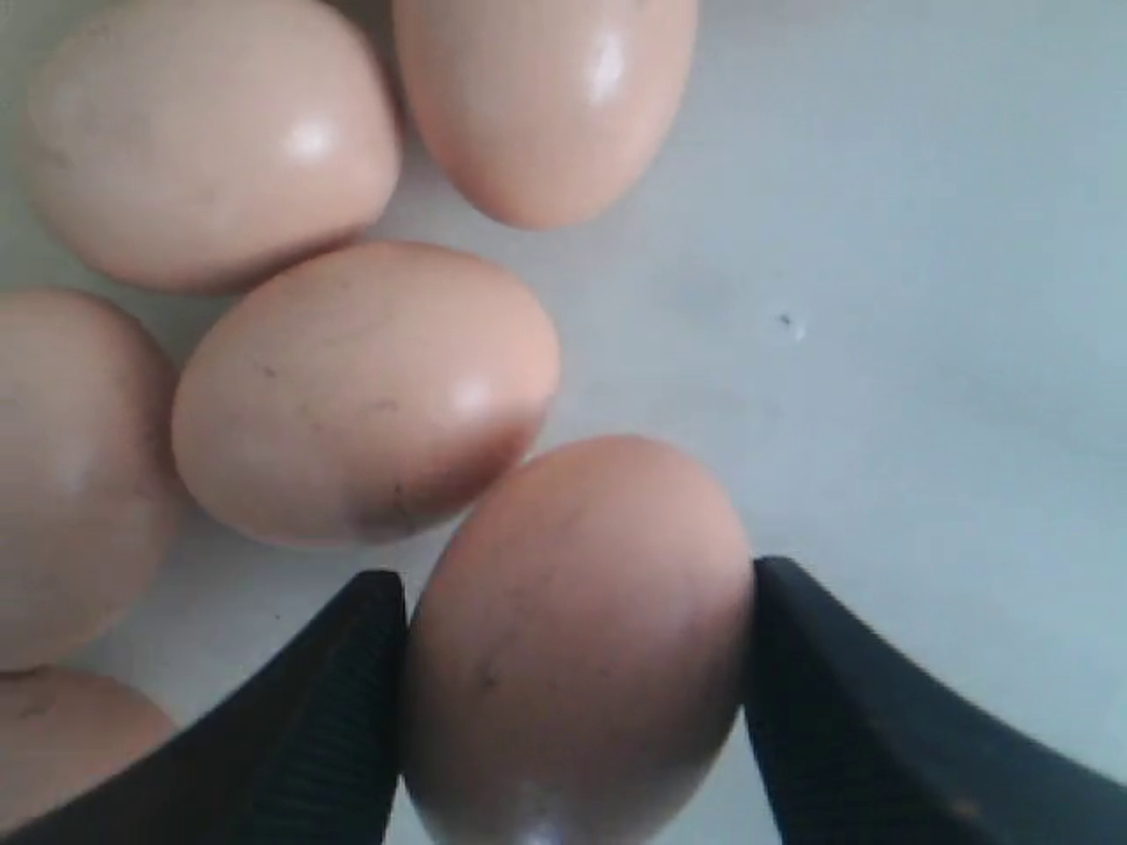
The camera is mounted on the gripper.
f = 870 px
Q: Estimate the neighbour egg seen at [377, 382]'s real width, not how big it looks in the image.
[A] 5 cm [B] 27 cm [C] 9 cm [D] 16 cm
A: A
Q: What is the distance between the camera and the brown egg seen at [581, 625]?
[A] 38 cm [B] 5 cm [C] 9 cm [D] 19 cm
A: C
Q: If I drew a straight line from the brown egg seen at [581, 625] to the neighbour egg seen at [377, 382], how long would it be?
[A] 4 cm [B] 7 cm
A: A
